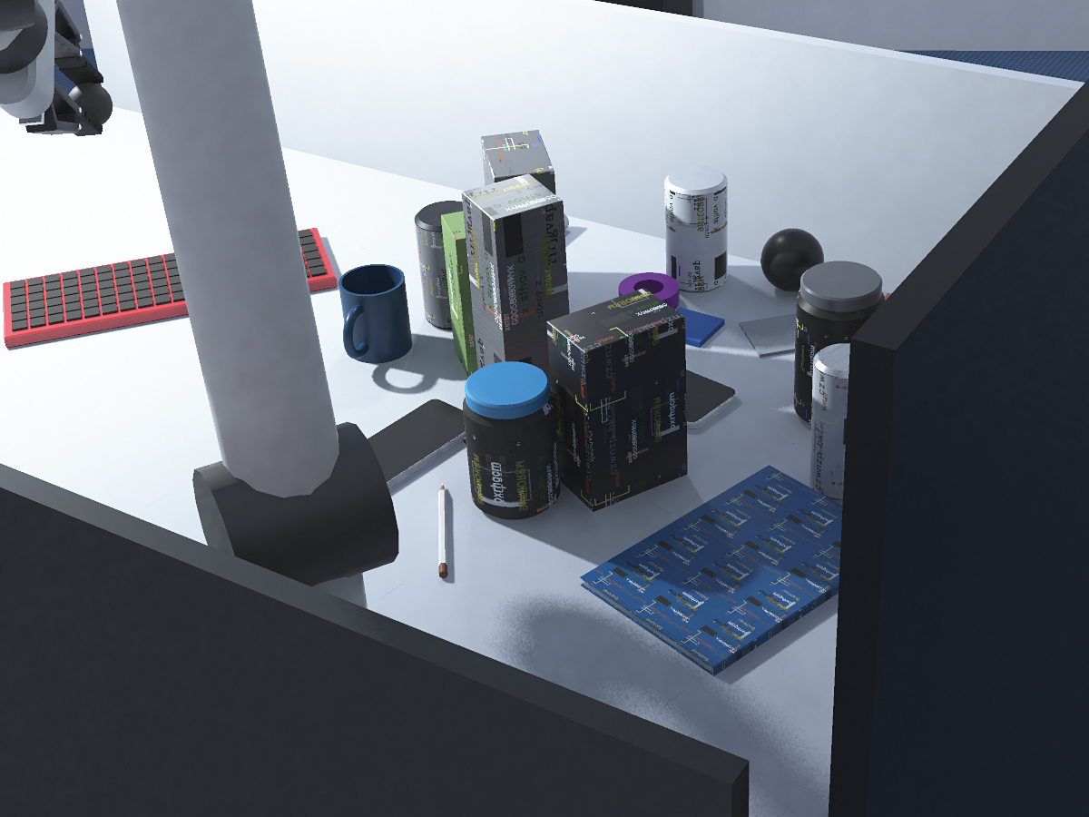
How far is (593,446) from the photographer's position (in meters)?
1.482

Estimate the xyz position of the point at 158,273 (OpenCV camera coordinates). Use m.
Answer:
(-0.430, -0.150, 1.909)

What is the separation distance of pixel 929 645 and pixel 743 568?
56.6 centimetres

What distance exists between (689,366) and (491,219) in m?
0.294

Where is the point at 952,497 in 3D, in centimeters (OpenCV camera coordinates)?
(19.6, 4.3, 82.5)

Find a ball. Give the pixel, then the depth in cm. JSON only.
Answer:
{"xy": [789, 258], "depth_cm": 178.4}

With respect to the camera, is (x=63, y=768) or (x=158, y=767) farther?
(x=63, y=768)

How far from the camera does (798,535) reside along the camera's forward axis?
146.0 cm

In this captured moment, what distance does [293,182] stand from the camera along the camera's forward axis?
2128 mm

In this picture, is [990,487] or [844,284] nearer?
[990,487]

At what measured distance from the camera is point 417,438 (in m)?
1.618

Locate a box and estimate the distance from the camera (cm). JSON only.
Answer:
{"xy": [515, 269], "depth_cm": 156.4}

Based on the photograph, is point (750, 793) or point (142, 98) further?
point (750, 793)

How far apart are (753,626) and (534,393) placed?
0.273 meters

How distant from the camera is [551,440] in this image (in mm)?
1490

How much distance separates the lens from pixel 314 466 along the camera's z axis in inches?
46.16

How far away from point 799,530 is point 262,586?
1.877ft

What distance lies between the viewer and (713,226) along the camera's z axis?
1793 mm

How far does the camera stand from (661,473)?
1540 mm
